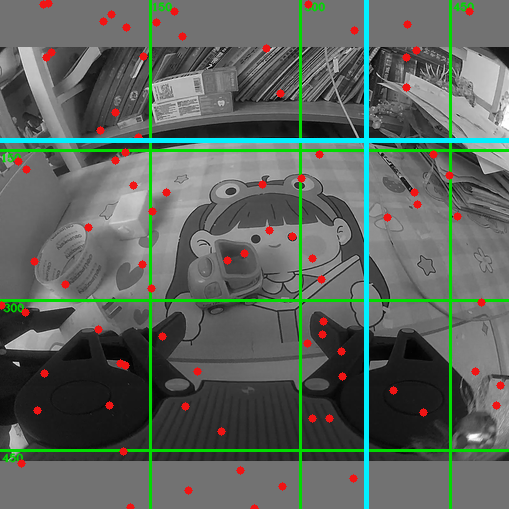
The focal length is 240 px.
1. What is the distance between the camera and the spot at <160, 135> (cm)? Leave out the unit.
45.0
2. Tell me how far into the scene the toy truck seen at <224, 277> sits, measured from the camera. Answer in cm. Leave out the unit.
17.0
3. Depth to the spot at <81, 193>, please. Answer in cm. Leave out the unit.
32.6
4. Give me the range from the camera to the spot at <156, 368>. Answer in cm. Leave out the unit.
6.2
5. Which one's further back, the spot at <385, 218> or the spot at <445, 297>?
spot at <385, 218>
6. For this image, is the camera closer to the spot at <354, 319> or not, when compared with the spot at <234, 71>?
Yes
